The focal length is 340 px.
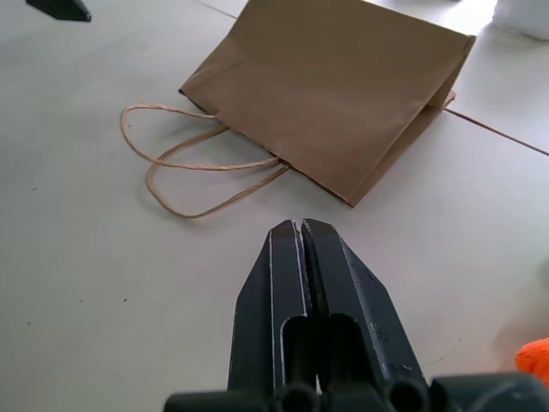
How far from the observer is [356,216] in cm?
22.5

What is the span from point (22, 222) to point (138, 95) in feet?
0.48

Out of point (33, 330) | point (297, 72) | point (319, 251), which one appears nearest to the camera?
point (319, 251)

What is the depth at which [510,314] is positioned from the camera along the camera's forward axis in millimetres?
188

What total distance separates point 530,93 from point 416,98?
0.14 metres

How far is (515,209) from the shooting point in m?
0.23

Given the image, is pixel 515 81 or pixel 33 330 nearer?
pixel 33 330

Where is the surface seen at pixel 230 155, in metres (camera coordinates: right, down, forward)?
(-0.031, -0.039, 0.263)

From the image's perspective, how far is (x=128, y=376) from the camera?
0.18 metres

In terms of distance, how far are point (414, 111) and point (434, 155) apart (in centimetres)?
4.3

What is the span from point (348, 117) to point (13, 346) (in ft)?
0.84

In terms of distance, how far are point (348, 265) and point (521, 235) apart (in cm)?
20.2

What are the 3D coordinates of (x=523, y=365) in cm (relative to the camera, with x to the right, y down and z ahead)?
(11.9, 7.5, 15.8)

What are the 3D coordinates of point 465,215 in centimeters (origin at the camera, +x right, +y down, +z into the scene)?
(13.0, 0.6, 22.4)

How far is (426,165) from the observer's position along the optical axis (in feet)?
0.82

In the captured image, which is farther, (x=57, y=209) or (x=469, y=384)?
(x=57, y=209)

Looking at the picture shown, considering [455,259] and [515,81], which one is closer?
[455,259]

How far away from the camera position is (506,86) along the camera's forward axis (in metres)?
0.30

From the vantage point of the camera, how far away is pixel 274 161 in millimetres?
255

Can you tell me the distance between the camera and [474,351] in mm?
178

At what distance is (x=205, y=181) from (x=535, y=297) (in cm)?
22.0

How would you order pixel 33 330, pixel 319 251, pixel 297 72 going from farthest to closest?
1. pixel 297 72
2. pixel 33 330
3. pixel 319 251

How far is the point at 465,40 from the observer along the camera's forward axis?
0.765ft
